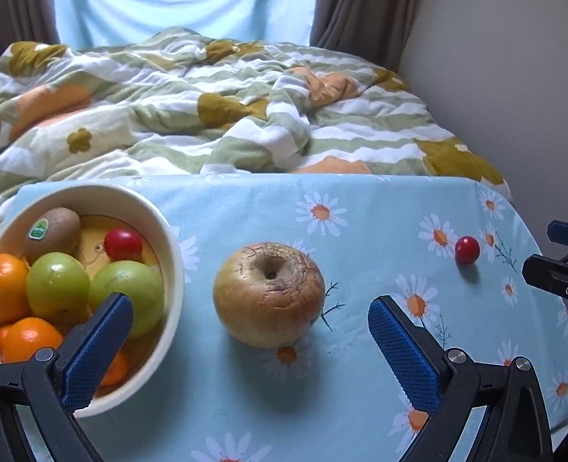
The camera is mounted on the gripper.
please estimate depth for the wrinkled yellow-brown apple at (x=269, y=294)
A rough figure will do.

15 centimeters.

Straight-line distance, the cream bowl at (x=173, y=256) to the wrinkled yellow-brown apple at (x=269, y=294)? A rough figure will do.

8 centimeters.

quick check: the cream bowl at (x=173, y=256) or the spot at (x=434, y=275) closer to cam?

The cream bowl at (x=173, y=256).

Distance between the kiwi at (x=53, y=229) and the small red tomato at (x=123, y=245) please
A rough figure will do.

7 centimeters.

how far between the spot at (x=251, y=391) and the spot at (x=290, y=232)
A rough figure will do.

14 centimeters.

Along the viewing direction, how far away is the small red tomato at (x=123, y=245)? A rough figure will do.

19 centimeters.

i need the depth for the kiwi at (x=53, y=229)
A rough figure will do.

17 centimeters.

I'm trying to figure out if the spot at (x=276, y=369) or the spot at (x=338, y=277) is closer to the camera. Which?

The spot at (x=276, y=369).

